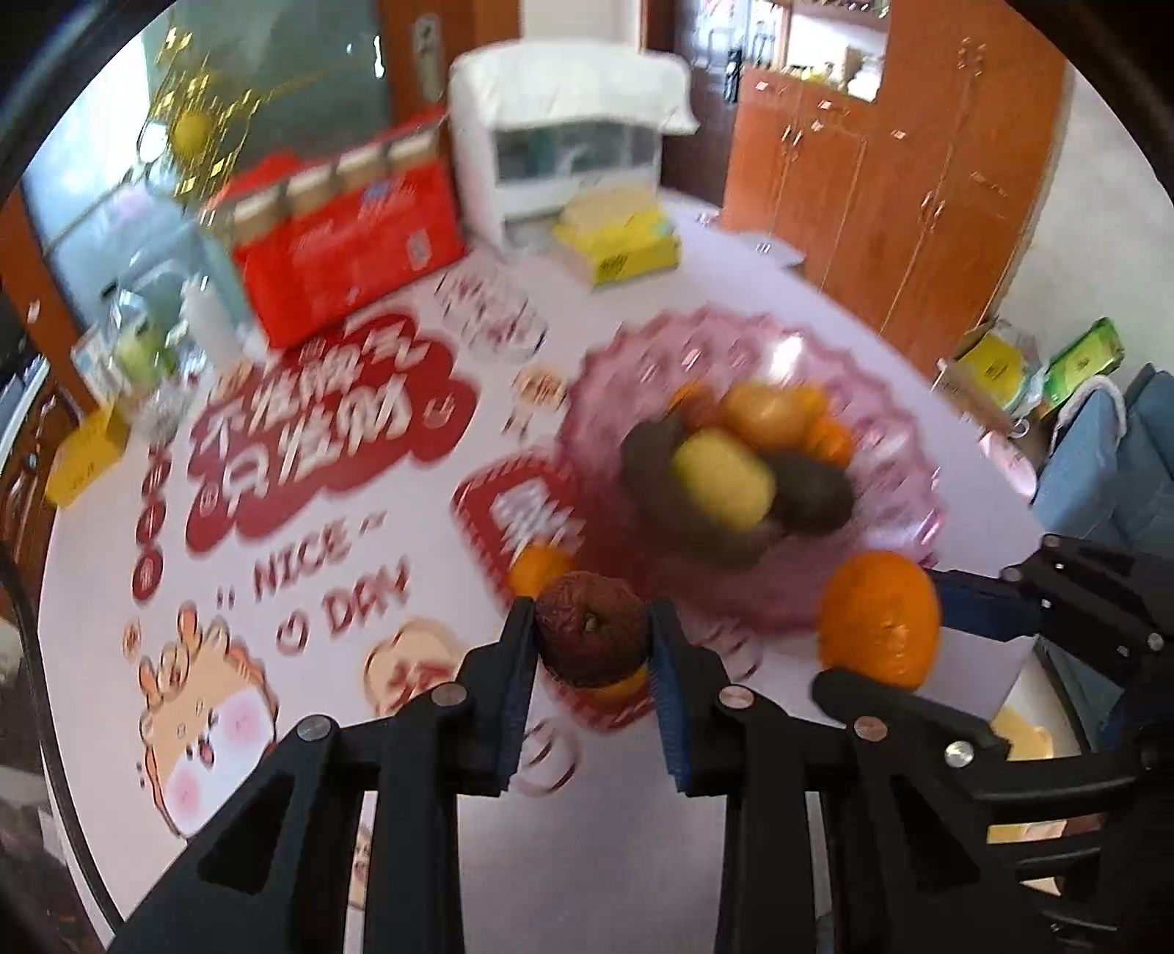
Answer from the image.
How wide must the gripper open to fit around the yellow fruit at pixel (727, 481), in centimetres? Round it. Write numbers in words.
seven centimetres
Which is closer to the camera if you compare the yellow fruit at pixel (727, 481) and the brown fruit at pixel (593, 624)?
the brown fruit
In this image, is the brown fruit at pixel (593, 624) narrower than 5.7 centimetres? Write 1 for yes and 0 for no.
1
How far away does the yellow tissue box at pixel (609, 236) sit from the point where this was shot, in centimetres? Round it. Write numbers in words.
forty-six centimetres
